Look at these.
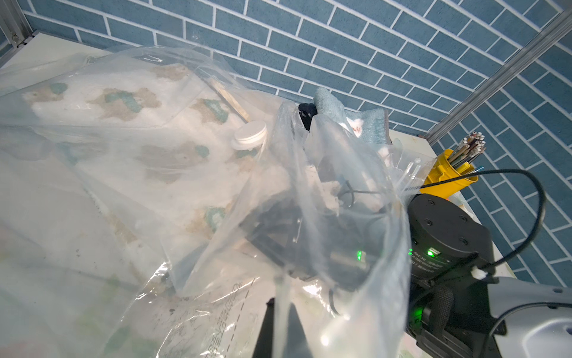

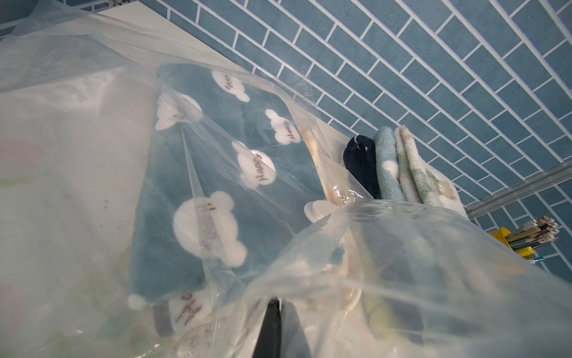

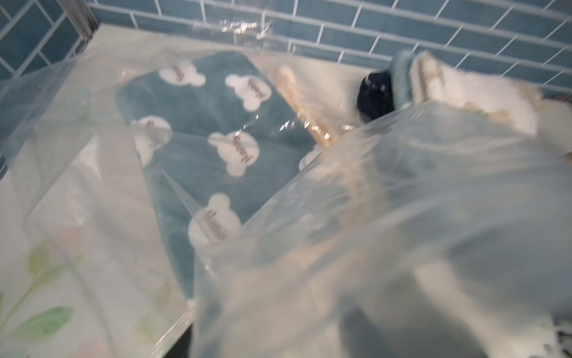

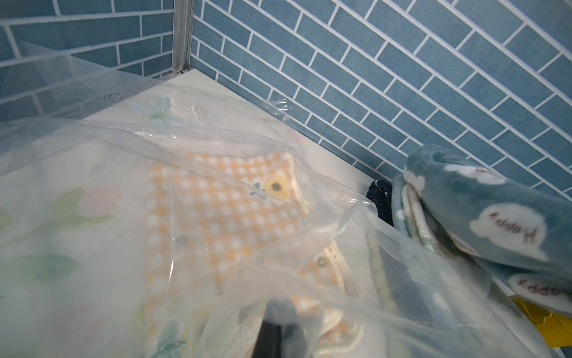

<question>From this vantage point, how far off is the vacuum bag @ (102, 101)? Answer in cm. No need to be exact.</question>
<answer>34</answer>
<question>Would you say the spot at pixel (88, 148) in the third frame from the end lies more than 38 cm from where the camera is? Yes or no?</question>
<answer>no</answer>
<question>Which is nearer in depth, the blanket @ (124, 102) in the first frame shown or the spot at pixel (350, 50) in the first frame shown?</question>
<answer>blanket @ (124, 102) in the first frame shown</answer>
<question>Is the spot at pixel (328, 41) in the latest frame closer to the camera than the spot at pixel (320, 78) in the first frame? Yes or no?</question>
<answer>yes</answer>
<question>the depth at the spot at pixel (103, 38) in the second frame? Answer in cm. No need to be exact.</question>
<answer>32</answer>
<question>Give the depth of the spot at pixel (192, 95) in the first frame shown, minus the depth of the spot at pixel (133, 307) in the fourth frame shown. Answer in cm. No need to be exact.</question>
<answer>13</answer>
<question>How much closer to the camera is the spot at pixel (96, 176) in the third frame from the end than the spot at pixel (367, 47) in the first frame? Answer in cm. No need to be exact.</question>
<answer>29</answer>
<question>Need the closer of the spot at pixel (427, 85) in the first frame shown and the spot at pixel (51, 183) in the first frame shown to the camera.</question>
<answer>spot at pixel (51, 183) in the first frame shown</answer>
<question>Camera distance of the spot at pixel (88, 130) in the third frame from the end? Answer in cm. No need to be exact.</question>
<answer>23</answer>
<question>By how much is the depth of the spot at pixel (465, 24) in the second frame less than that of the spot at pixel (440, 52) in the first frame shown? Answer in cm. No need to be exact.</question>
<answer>14</answer>
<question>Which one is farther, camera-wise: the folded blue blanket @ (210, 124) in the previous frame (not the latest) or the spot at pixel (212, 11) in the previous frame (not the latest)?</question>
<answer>spot at pixel (212, 11) in the previous frame (not the latest)</answer>
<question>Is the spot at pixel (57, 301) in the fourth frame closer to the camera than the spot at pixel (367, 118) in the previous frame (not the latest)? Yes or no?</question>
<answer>yes</answer>
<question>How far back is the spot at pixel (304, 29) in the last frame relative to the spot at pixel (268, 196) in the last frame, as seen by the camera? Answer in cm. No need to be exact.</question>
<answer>11</answer>
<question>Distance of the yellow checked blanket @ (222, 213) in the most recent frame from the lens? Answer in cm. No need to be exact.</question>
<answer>29</answer>
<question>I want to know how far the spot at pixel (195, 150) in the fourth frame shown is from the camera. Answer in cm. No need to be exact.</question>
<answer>35</answer>
